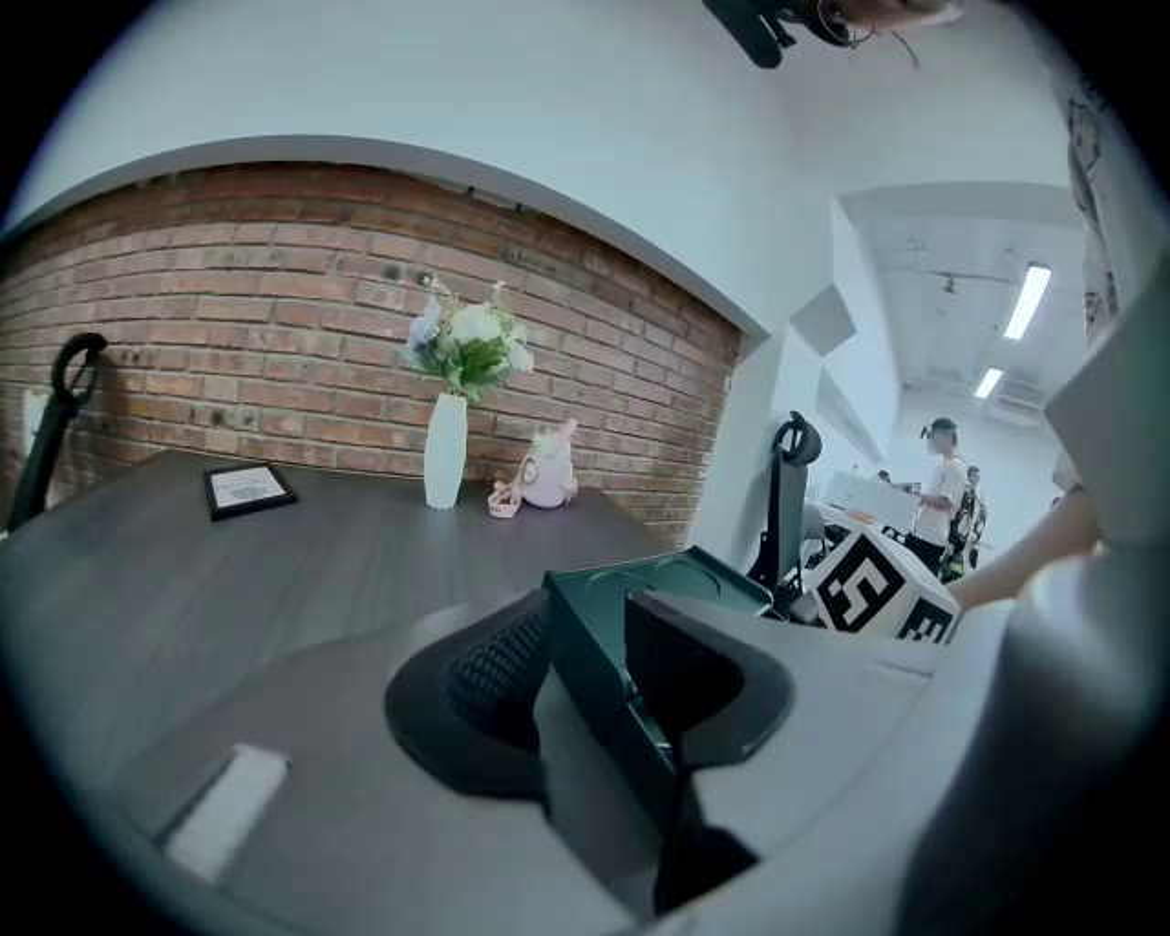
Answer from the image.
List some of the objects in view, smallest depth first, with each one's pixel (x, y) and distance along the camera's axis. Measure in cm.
- white flower vase: [445, 446], 45.4 cm
- pink pig figurine: [543, 479], 57.0 cm
- black office chair: [796, 443], 85.7 cm

